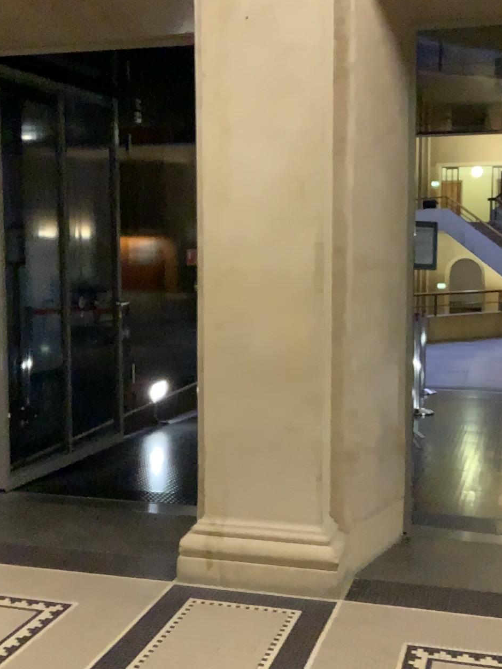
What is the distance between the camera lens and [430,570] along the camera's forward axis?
3.83 m

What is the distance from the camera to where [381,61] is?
388 centimetres

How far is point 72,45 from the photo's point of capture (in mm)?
4535

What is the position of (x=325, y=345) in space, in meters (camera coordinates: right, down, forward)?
(0.32, 0.05, 3.64)

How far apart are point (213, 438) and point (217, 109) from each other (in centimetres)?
143

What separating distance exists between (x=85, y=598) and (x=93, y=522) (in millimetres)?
985

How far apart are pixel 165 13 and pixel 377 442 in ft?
7.60

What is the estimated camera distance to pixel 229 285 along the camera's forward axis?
370 centimetres

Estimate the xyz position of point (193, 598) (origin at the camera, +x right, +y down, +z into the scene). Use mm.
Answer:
(-232, 1075, 3566)

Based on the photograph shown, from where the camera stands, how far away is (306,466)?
144 inches

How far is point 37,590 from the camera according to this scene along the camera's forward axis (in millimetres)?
3687

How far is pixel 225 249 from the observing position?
3.68 m

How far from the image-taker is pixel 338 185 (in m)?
3.62

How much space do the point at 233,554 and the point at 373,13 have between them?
2470 millimetres

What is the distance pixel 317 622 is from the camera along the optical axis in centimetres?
334

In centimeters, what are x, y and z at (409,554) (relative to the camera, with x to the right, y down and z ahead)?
(74, 102, 402)
